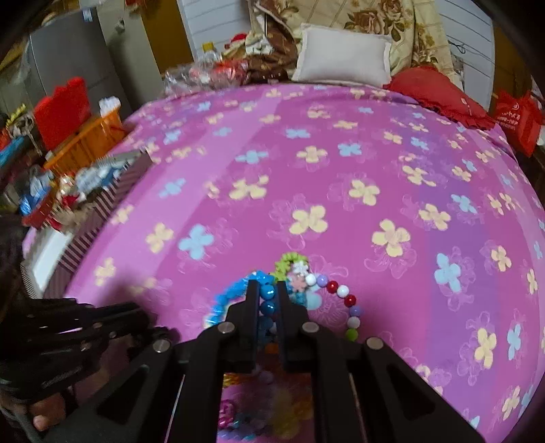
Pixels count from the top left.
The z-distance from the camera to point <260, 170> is 26 cm.
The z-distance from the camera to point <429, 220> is 17 cm.
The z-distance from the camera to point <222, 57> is 76 cm.
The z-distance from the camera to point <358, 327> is 13 cm.
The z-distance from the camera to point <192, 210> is 24 cm.
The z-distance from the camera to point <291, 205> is 21 cm.
